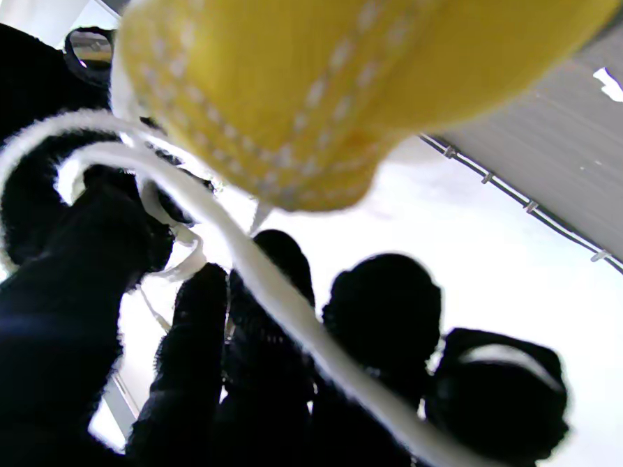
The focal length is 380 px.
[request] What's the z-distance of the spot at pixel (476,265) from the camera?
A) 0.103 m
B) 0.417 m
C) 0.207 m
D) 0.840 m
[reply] B)
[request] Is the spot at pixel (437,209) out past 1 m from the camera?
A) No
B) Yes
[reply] A)
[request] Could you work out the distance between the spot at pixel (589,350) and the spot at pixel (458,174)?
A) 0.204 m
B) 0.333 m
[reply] A)
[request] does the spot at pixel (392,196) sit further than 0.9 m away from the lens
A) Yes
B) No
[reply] B)
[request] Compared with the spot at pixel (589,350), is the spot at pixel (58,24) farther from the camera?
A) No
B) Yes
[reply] B)
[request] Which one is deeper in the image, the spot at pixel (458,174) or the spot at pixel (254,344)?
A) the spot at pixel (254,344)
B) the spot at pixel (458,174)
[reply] B)
